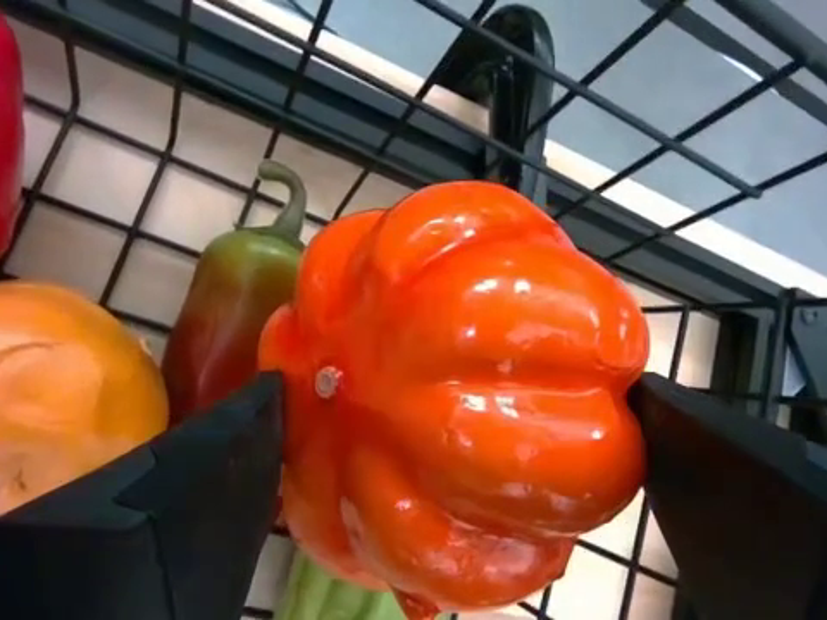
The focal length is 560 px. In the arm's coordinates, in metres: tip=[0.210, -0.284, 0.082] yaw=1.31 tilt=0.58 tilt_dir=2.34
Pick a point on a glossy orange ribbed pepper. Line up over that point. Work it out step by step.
Glossy orange ribbed pepper: at (464, 388)
Where the gripper would land: (473, 402)
Offset right in the image ≈ -0.010 m
Offset up in the image ≈ 0.003 m
Image right, in the arm's axes = (cos(yaw), sin(yaw)) = (cos(1.31), sin(1.31)) = (0.258, 0.966)
Image up, in the arm's axes = (-sin(yaw), cos(yaw)) = (-0.966, 0.258)
Move = offset right × image right + offset up × image up = -0.010 × (0.258, 0.966) + 0.003 × (-0.966, 0.258) = (-0.005, -0.009) m
Target = tip + move = (0.210, -0.284) + (-0.005, -0.009) = (0.205, -0.293) m
Distance to move = √((-0.005)² + (-0.009)²) = 0.010 m
Already lined up (within 0.02 m)? 0.010 < 0.02, so yes
